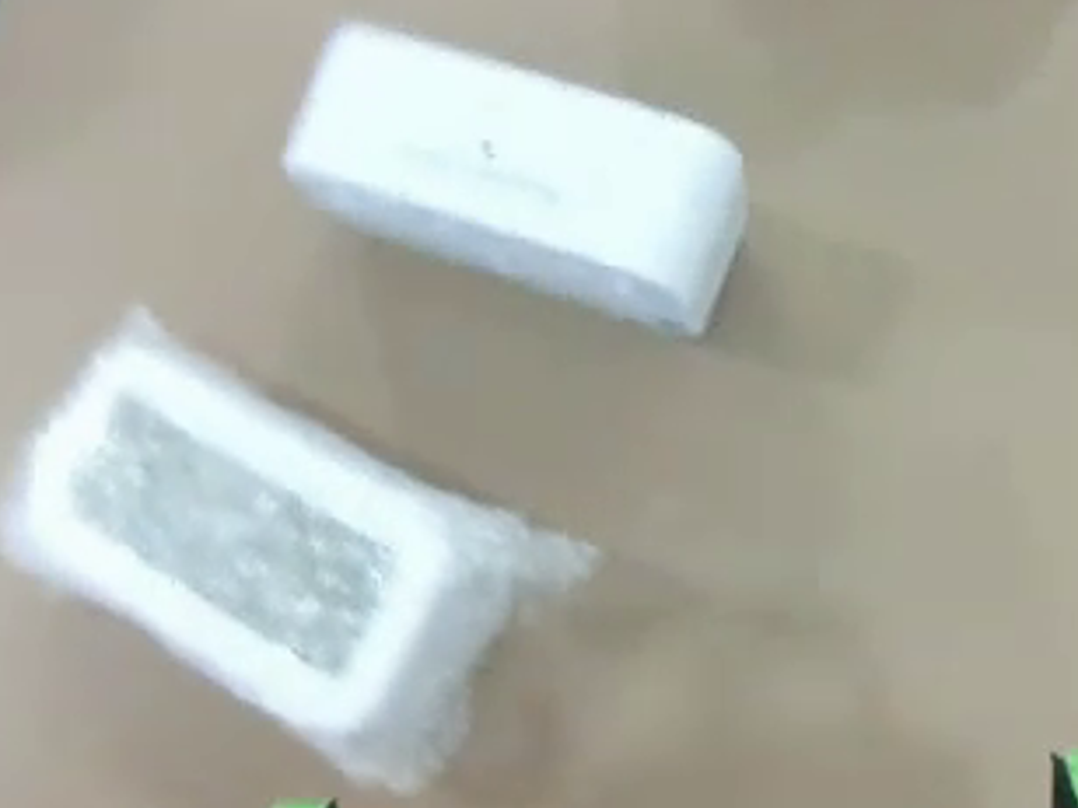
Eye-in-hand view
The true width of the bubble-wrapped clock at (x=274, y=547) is 8.1 centimeters.
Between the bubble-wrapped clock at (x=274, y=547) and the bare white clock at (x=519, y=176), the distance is 12.9 centimeters.
